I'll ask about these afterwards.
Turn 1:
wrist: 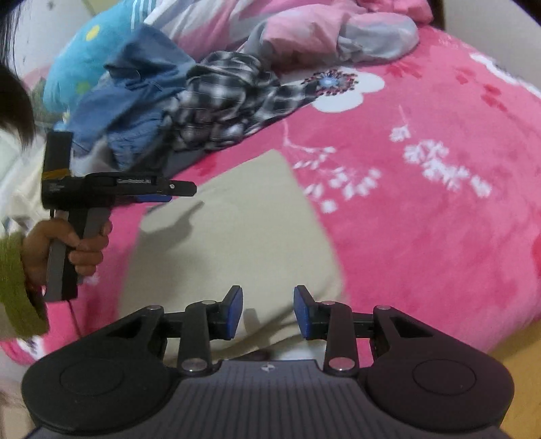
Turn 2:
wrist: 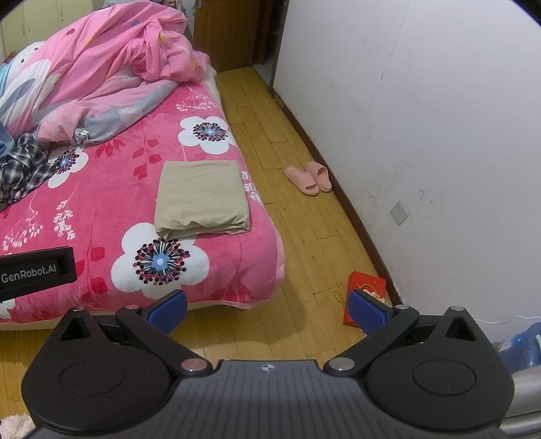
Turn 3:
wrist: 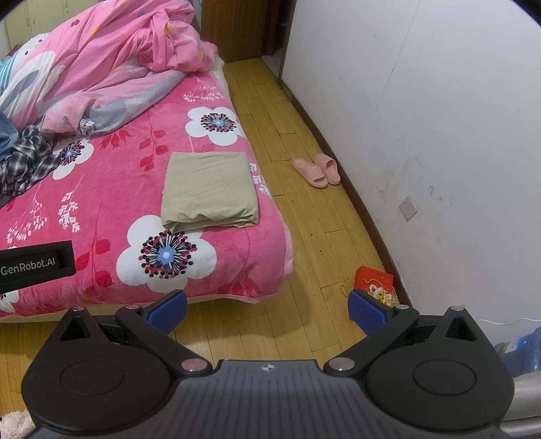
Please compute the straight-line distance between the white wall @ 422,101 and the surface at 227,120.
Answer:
0.746 metres.
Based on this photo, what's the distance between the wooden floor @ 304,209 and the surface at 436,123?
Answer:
0.763 metres.
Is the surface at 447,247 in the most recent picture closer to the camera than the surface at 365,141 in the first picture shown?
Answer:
No.
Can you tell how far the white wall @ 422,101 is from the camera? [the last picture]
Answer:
0.733 metres.
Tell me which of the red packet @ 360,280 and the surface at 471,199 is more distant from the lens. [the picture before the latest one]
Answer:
The red packet @ 360,280.
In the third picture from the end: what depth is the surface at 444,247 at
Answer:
0.221 metres.
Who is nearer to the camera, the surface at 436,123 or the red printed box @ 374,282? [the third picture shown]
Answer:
The surface at 436,123.
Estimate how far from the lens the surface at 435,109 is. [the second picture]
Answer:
0.675 metres.
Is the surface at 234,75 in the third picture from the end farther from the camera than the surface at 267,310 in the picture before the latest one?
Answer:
No.
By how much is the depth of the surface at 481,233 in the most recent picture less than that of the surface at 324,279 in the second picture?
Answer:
0.501 metres.
